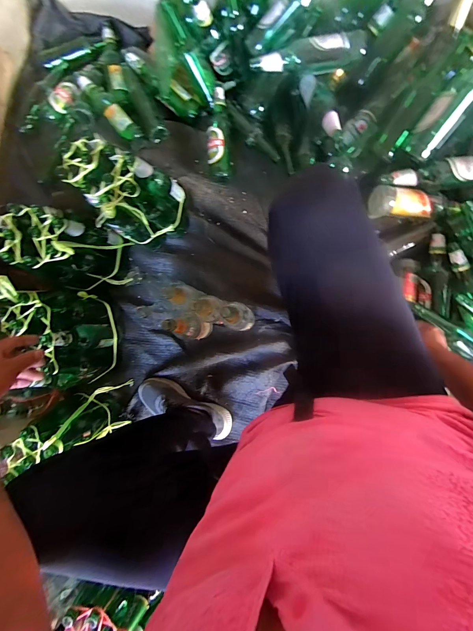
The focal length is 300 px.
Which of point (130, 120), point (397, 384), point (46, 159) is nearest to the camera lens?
point (397, 384)

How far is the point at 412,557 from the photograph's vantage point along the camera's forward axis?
0.160 metres

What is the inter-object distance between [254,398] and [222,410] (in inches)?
3.87

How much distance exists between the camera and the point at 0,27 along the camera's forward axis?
892mm

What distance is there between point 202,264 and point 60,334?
0.414 metres

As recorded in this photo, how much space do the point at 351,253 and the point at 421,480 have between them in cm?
31.2

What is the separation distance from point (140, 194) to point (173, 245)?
0.223 metres

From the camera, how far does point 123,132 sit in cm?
88.4

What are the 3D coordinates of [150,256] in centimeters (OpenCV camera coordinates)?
(-26.3, -18.2, 91.2)

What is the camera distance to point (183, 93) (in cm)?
86.7

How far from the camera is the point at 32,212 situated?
2.382 feet

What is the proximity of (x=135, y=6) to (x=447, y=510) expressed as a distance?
128.6 centimetres

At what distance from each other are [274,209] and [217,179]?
0.538 m

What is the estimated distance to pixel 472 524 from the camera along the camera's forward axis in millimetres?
164

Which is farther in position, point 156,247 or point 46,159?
point 46,159

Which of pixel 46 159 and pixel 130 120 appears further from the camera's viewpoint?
pixel 46 159

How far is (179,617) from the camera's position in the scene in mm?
233

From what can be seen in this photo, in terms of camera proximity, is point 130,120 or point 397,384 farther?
point 130,120

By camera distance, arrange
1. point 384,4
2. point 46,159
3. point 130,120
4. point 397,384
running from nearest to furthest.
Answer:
point 397,384, point 384,4, point 130,120, point 46,159

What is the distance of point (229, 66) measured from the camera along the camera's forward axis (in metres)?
0.855

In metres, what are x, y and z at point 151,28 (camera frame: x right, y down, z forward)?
(-0.255, -0.862, 0.892)

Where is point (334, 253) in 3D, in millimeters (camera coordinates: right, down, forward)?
(146, -92, 439)

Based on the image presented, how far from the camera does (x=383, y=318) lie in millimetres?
435
